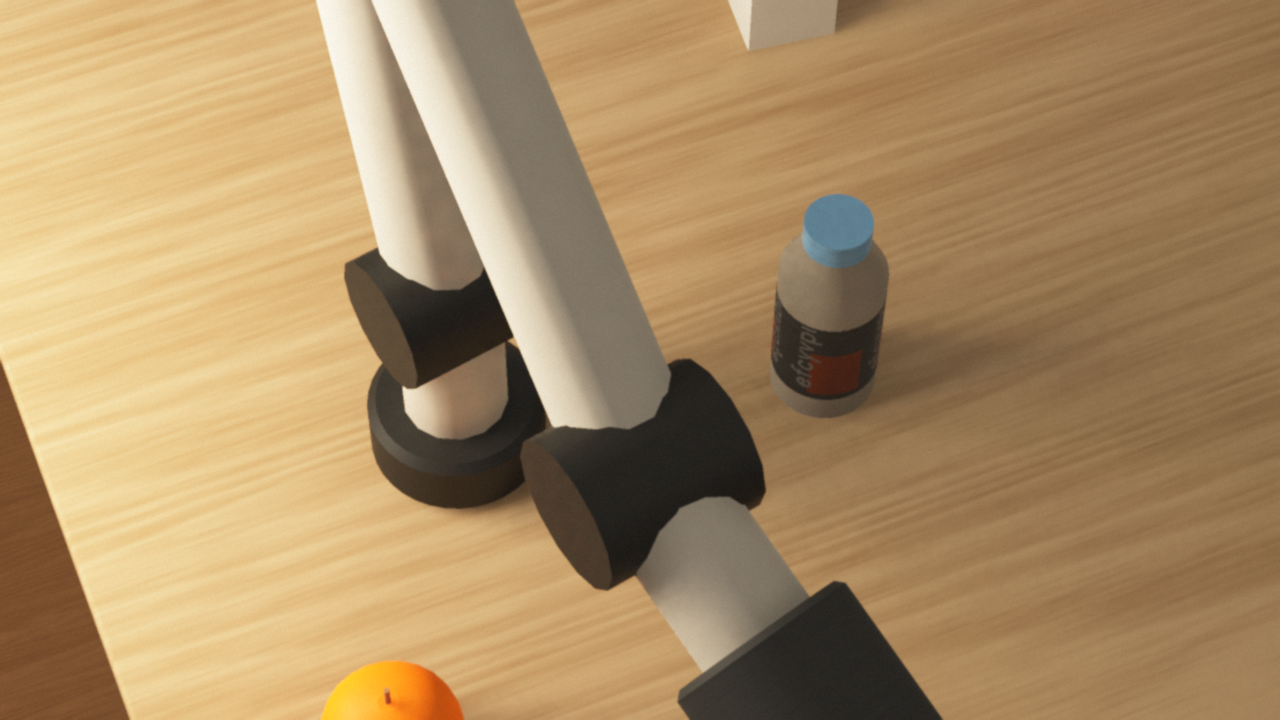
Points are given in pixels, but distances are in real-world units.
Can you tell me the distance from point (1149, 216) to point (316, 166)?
401 millimetres

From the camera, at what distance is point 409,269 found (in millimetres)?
1152

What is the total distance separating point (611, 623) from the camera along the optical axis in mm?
1229

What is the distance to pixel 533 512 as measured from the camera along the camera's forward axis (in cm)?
126.0

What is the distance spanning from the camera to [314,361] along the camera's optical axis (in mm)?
1305

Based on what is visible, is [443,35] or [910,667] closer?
[443,35]

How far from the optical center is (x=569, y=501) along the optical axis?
98.6cm

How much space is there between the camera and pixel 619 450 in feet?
3.212

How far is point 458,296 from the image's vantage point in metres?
1.159

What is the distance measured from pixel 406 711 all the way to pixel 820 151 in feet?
1.260

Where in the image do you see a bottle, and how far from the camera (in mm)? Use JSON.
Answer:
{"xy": [829, 310], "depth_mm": 1223}

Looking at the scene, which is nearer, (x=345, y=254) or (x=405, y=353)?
(x=405, y=353)

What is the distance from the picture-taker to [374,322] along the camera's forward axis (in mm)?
1184

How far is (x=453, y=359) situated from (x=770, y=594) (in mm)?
239

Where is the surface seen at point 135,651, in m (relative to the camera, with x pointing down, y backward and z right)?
(0.125, -1.219, -0.217)

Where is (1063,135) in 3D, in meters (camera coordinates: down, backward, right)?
(-0.110, -1.385, 0.207)

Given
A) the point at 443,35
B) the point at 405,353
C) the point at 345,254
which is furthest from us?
the point at 345,254

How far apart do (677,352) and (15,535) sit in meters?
0.961
